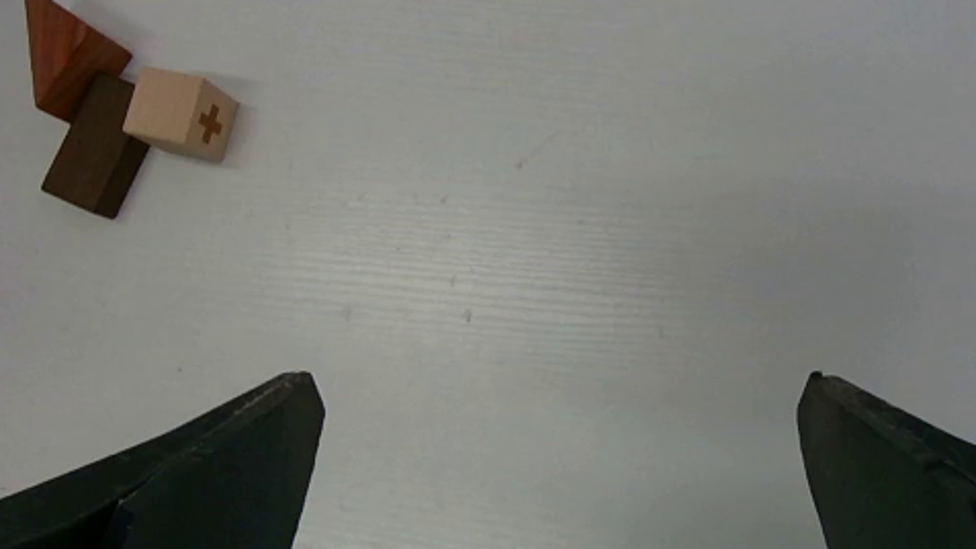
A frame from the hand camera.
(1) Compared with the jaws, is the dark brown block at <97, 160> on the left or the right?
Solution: left
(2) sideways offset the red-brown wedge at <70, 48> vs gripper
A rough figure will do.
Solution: It comes to 0.21 m to the left.
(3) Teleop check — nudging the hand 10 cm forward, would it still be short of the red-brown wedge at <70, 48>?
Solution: Yep
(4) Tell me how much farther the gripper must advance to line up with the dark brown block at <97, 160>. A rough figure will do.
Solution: Something like 0.18 m.
